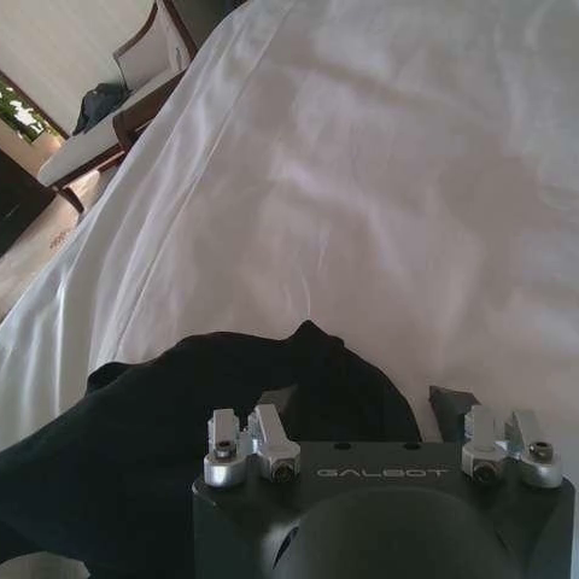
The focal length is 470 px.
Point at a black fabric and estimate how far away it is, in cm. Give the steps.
Position in the image: (100, 101)
Opposite edges: (77, 120), (120, 86)
Size in pixels = √((120 - 77)² + (120 - 86)²) = 55 px
Actual size ≈ 41.6 cm
Distance = focal length · actual size / size in pixels = 470 · 41.6 / 55 = 355.5 cm
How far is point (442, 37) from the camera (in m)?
0.42
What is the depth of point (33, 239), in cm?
384.8
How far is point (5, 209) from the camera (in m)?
4.14
